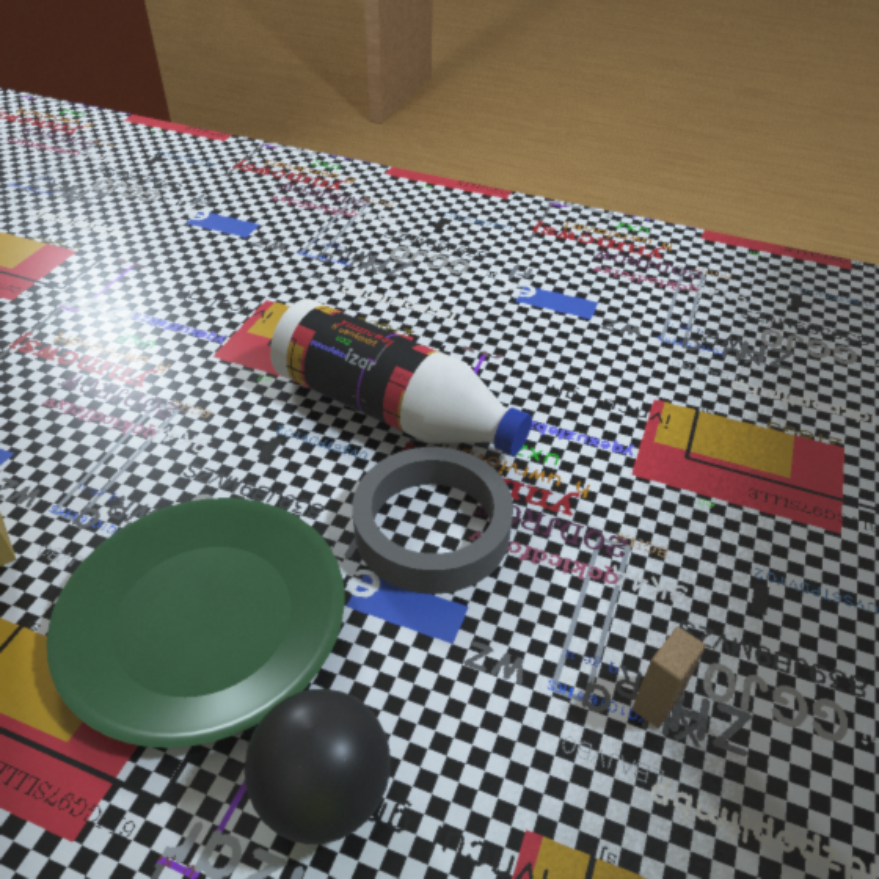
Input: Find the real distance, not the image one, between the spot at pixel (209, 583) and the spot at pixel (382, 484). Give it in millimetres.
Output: Roughly 120 millimetres.
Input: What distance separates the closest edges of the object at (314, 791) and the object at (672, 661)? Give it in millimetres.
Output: Roughly 132 millimetres.
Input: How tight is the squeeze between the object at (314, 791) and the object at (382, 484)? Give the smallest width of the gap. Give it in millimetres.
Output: Roughly 92 millimetres.
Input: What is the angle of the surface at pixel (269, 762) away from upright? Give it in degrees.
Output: Roughly 51°.
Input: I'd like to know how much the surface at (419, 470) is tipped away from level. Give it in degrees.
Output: Roughly 89°.
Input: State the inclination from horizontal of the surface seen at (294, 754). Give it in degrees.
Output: Roughly 21°.
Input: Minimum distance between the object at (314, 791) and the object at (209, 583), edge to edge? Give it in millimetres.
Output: Roughly 16 millimetres.
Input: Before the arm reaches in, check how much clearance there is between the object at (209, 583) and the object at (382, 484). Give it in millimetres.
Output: Roughly 17 millimetres.
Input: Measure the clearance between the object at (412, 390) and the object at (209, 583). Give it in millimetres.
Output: Roughly 95 millimetres.
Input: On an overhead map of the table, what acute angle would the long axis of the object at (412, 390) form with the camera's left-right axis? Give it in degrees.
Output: Roughly 32°.
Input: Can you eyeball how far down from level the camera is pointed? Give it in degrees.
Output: Roughly 45°.
